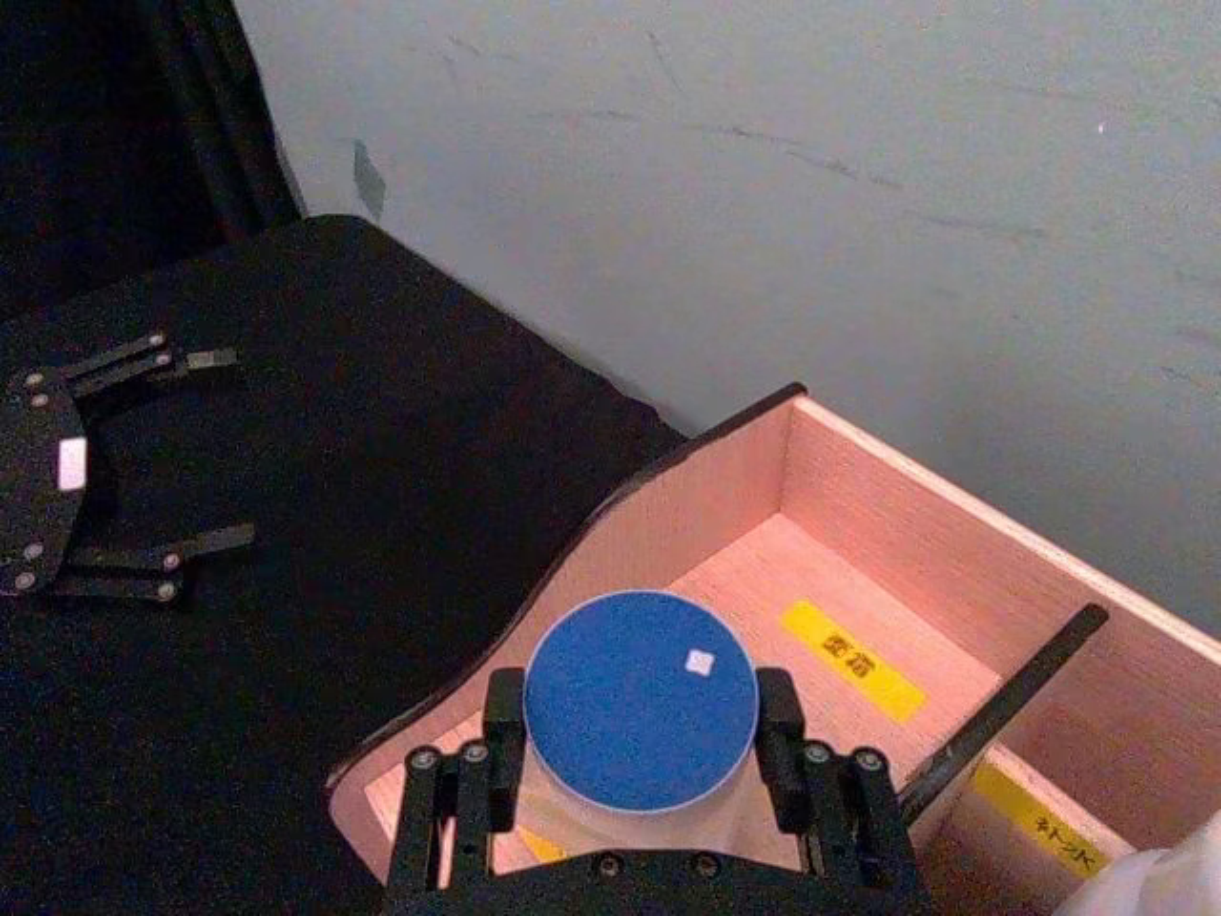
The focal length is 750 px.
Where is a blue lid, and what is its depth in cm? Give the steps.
Location: (641, 691)
Endpoints: (525, 702), (756, 702)
Size in the image = 756 - 525 = 231 px
Physical size ≈ 4.6 cm
Depth = focal length × physical size / size in the image = 750 × 4.6 / 231 = 14.9 cm
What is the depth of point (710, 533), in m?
0.263
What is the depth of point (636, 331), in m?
0.457
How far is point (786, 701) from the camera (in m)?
0.149
